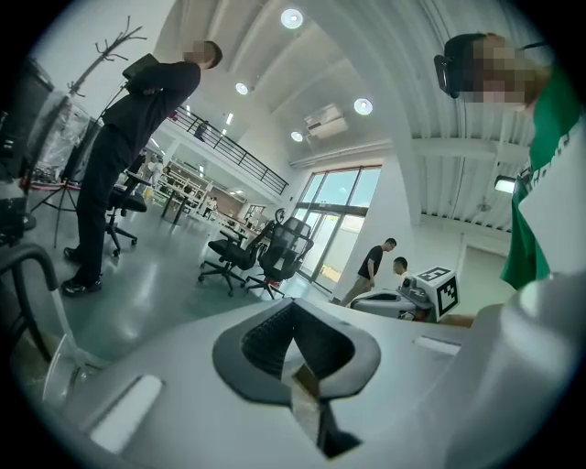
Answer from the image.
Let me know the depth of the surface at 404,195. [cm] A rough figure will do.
280 cm
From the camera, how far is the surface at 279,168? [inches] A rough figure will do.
261 in
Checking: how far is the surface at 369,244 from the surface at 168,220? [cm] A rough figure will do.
484 cm
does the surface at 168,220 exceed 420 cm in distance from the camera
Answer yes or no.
No
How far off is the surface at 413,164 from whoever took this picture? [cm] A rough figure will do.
129 cm
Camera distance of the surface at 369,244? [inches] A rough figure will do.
122 in
